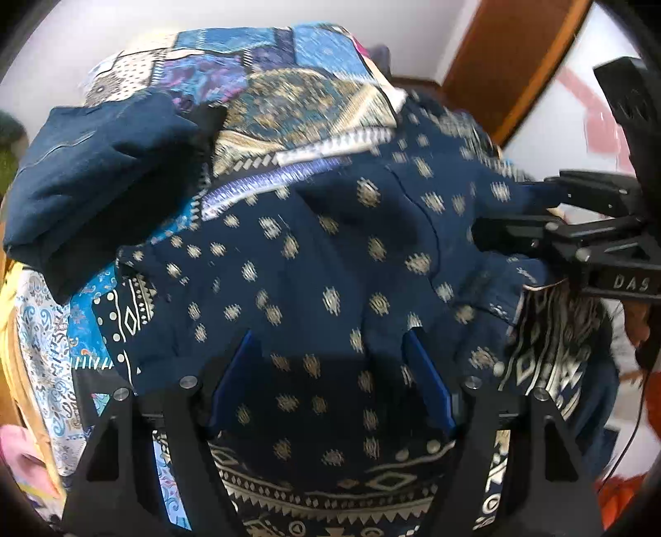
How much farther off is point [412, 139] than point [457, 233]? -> 7.2 centimetres
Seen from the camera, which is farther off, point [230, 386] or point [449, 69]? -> point [449, 69]
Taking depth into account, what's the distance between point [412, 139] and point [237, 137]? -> 20.1 centimetres
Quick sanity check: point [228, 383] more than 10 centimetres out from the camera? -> no
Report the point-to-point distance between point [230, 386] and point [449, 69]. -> 241.9 centimetres
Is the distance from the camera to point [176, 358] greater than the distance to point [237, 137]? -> no
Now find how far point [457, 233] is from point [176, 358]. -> 21.9 centimetres
